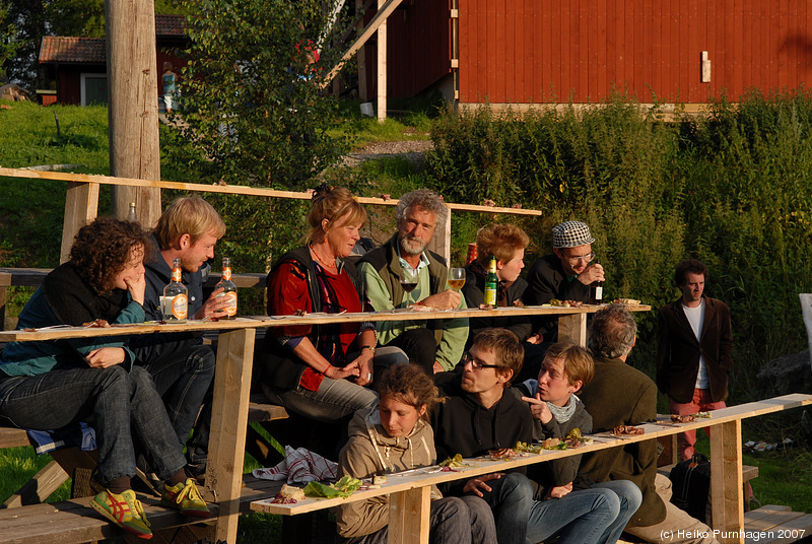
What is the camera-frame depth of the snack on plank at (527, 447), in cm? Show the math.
Edge pixels: (514, 446), (541, 451)
Actual span parallel to the image plane ≈ 12.5 cm
Span in the image = √((541 − 514)² + (451 − 446)²) = 27 px
Focal length ≈ 860 px
Distance = focal length × actual span / span in the image = 860 × 12.5 / 27 = 398.1 cm
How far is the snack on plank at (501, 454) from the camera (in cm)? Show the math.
Edge pixels: (487, 454), (515, 454)
Actual span parallel to the image plane ≈ 12.4 cm
Span in the image = 515 − 487 = 28 px
Distance = focal length × actual span / span in the image = 860 × 12.4 / 28 = 380.9 cm
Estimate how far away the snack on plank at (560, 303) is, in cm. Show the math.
Edge pixels: (543, 303), (584, 304)
Actual span parallel to the image plane ≈ 25.4 cm
Span in the image = √((584 − 543)² + (304 − 303)²) = 41 px
Distance = focal length × actual span / span in the image = 860 × 25.4 / 41 = 532.8 cm
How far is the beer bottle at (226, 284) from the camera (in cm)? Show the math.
Edge pixels: (223, 257), (233, 319)
Actual span parallel to the image plane ≈ 27.4 cm
Span in the image = √((233 − 223)² + (319 − 257)²) = 63 px
Distance = focal length × actual span / span in the image = 860 × 27.4 / 63 = 374.0 cm
